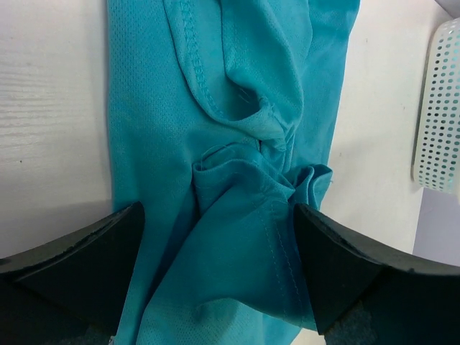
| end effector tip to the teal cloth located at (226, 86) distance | 73 mm. |
